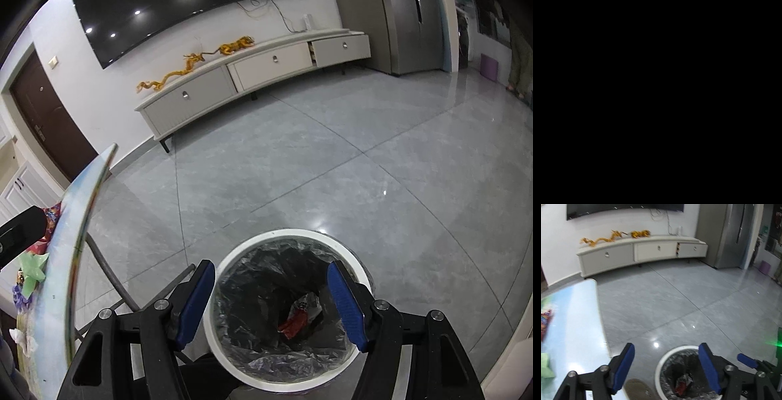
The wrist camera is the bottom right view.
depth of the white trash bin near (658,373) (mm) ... 318
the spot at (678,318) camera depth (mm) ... 872
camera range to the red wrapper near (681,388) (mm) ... 412
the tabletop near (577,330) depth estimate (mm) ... 201
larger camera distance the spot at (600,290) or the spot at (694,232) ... spot at (694,232)
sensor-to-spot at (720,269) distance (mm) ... 1801
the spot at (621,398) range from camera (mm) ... 119
